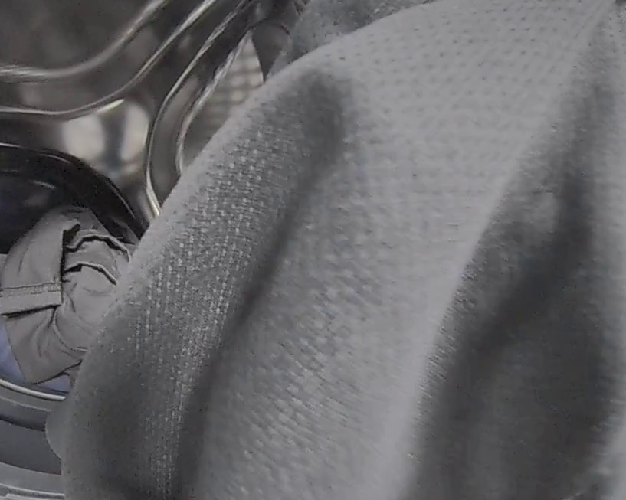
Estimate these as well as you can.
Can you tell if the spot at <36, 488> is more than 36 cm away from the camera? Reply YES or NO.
NO
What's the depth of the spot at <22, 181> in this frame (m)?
0.365
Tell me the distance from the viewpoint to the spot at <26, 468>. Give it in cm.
18.0
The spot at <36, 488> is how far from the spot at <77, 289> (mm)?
157
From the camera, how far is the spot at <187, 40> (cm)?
38.4
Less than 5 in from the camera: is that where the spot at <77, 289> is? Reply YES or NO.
NO
